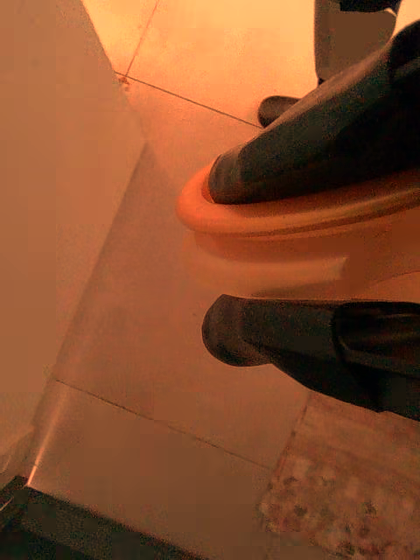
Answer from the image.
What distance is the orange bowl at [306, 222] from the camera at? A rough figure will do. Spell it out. six centimetres
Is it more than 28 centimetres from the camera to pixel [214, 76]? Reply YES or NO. YES
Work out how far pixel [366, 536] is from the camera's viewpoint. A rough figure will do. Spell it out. sixty-two centimetres
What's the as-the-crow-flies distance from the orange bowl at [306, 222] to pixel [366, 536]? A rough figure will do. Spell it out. seventy-six centimetres
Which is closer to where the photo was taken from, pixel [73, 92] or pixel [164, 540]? pixel [73, 92]
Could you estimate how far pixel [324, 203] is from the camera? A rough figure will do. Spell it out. six centimetres
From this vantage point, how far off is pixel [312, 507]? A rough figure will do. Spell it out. sixty-two centimetres
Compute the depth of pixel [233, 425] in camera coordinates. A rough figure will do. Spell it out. sixty-five centimetres
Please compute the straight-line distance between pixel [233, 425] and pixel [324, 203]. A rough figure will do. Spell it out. sixty-five centimetres
